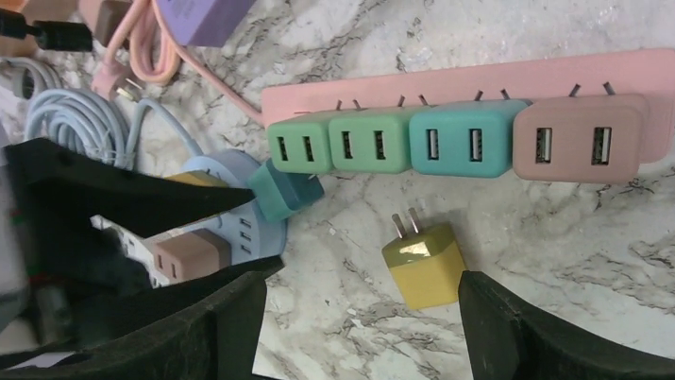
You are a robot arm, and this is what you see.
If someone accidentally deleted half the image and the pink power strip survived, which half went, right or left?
left
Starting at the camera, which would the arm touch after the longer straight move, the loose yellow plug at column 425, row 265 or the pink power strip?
the loose yellow plug
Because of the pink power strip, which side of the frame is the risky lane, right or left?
right
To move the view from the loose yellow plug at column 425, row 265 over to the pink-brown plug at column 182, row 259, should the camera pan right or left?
left
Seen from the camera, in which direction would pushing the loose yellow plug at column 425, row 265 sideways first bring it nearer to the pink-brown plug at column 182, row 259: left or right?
left
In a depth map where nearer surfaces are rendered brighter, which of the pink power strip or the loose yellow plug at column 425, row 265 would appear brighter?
the pink power strip
